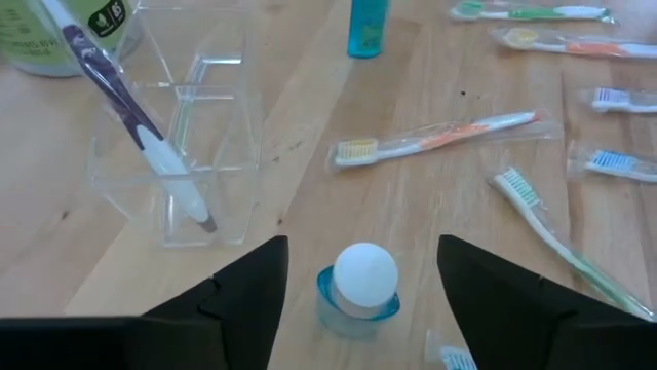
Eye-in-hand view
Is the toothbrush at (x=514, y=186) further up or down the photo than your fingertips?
up
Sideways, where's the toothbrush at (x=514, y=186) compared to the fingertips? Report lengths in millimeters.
117 mm right
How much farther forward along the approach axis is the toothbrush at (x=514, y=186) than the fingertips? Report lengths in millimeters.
120 mm
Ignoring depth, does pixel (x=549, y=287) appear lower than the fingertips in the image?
yes
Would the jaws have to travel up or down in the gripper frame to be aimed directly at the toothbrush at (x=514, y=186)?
down
